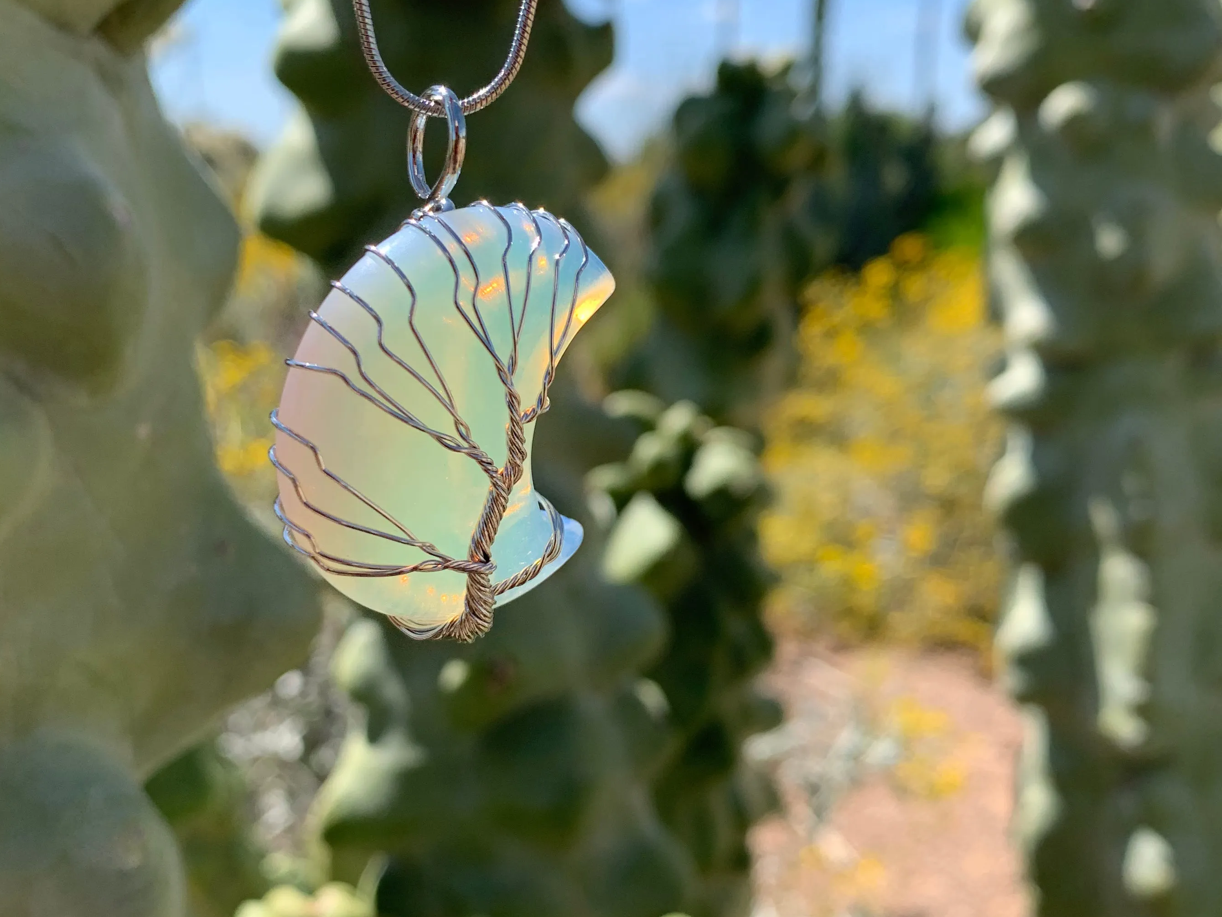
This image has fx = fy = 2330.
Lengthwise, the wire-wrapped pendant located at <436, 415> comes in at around 1.4 inches.
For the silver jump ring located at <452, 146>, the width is 0.2 inches.
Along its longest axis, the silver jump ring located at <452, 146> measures 0.4 inches.
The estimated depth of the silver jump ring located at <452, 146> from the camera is 8.2 inches.
